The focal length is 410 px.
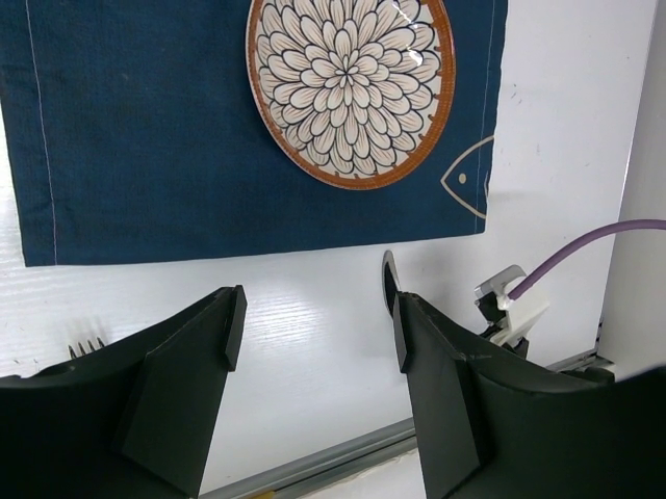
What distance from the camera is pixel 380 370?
18.71 inches

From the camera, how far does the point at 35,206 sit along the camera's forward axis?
277 mm

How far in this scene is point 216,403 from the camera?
0.422 feet

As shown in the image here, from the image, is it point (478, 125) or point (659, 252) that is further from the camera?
point (659, 252)

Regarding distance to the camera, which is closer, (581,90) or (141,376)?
(141,376)

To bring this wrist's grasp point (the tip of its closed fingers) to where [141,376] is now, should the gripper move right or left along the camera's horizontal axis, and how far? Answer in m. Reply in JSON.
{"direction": "left", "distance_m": 0.031}

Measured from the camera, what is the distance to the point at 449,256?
0.491 meters

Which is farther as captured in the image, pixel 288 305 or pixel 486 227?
pixel 486 227

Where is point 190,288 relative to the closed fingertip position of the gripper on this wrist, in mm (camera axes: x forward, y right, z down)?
(195, -114, 13)

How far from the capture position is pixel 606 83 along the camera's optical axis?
576 mm

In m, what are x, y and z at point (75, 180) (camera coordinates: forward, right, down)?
(0.286, -0.182, -0.052)

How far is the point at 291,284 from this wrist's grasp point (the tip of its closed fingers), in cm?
24.5

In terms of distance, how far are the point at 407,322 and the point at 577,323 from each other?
0.668 metres

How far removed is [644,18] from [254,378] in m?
0.728

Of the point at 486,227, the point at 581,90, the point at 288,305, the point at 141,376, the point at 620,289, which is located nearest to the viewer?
the point at 141,376

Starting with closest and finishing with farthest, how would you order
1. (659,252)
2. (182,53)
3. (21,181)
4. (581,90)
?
(21,181) → (182,53) → (581,90) → (659,252)

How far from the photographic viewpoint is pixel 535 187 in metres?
0.545

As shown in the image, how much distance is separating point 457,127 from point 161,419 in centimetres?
44.0

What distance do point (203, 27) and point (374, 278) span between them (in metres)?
0.278

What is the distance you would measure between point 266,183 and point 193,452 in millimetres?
274

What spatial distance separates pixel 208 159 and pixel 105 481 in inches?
11.31

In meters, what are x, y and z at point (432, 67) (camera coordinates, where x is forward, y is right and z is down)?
(0.390, 0.095, -0.179)

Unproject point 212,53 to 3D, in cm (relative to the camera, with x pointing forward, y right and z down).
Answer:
(31.3, -9.3, -15.4)

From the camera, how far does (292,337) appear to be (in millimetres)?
405

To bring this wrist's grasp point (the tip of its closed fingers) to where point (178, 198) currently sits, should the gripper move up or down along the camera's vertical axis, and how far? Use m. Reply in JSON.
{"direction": "up", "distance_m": 0.060}

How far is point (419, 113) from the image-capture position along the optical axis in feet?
1.308

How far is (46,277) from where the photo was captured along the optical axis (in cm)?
29.0
